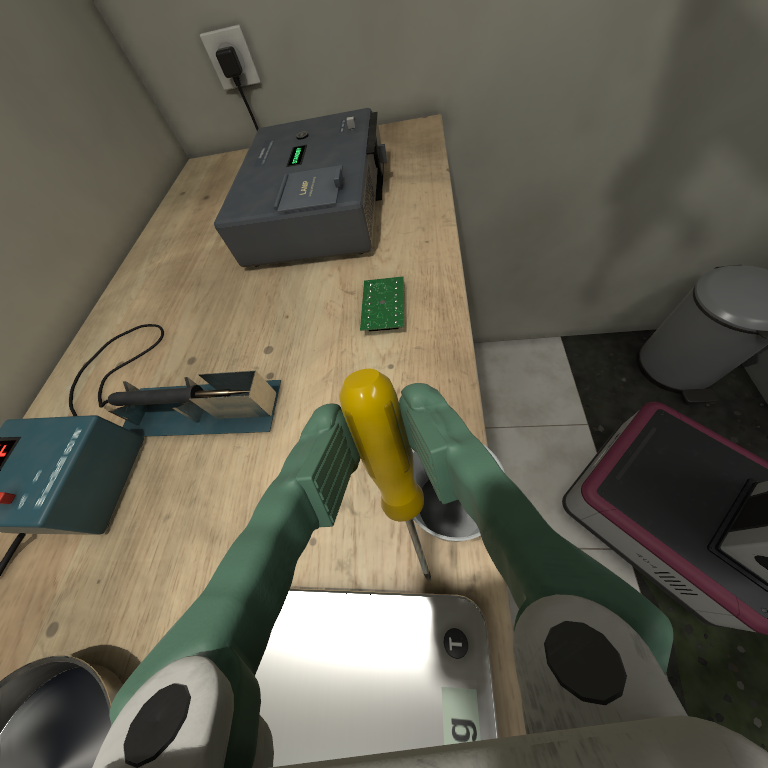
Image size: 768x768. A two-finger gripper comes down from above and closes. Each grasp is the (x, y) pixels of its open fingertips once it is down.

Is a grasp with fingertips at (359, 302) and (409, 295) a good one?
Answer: Yes

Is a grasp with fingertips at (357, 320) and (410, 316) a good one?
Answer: Yes

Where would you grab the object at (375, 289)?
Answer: [[356, 311], [412, 306]]

